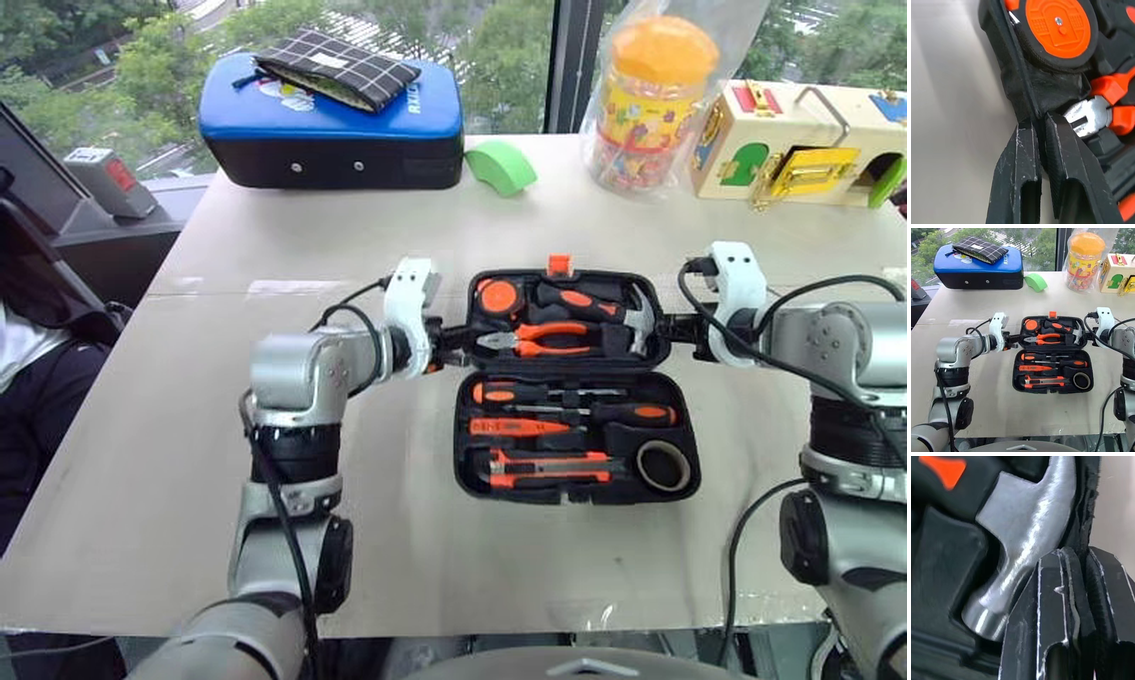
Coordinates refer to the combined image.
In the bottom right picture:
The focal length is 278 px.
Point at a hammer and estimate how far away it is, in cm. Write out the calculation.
Location: (1028, 522)
Opposite edges: (990, 495), (1063, 532)
Span in the image = sqrt((1063 - 990)^2 + (532 - 495)^2) = 82 px
Physical span: about 3.3 cm
Distance from the camera = focal length * physical span / span in the image = 278 * 3.3 / 82 = 11.2 cm
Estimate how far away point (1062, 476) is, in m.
0.103
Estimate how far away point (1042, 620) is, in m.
0.061
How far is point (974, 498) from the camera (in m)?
0.110
